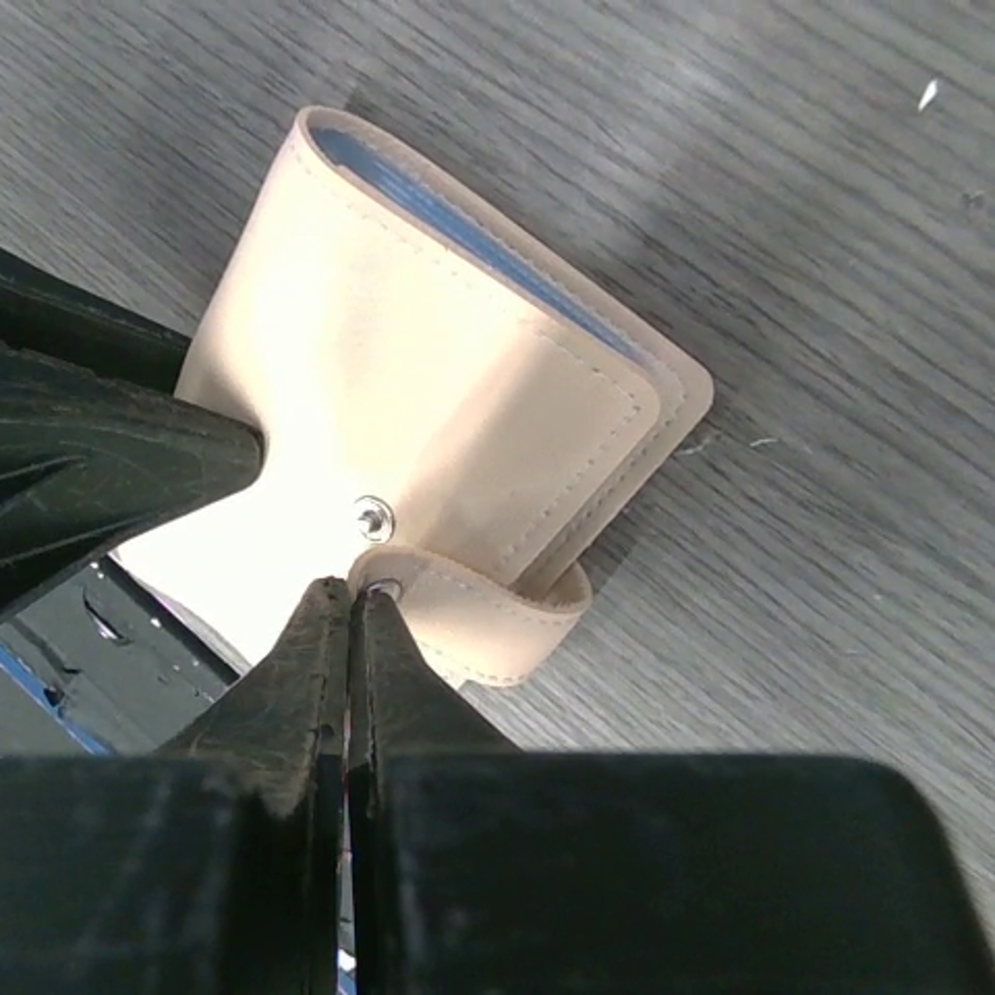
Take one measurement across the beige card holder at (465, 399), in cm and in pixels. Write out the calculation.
Actual size ≈ 7.5 cm
Opposite edges: (199, 329), (577, 557)
Apparent size = sqrt((577 - 199)^2 + (557 - 329)^2) = 441 px
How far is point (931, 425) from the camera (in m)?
0.124
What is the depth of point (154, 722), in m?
0.247
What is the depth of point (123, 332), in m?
0.155
